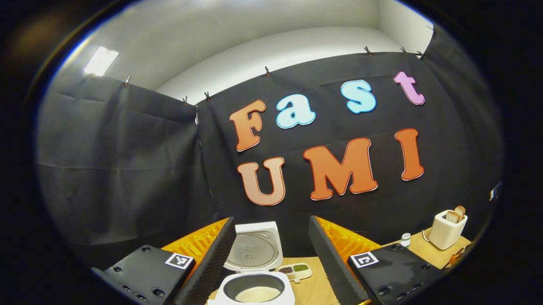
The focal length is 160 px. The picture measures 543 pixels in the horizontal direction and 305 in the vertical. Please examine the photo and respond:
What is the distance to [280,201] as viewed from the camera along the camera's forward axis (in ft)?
2.777

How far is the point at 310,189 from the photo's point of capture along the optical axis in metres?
0.783

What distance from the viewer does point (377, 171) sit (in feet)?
2.095

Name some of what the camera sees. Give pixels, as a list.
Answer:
- white rice cooker (255,298)

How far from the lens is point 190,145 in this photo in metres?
1.052

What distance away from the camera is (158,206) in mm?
628

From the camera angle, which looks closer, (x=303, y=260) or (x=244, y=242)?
(x=244, y=242)

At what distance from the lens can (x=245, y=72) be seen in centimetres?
123.0

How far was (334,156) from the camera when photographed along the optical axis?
0.748 meters

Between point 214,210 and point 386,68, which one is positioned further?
point 214,210

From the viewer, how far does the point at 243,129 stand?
100.8cm

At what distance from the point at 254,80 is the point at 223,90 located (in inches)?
13.88

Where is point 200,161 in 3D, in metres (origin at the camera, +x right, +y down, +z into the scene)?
(-0.539, 0.079, 1.095)

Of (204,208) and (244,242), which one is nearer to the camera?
(244,242)

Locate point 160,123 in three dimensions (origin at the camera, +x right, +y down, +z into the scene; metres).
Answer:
(-0.740, -0.222, 0.833)

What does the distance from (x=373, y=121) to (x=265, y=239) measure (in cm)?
78.0

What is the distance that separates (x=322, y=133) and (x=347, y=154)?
0.184 m

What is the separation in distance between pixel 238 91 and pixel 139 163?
88.7 cm
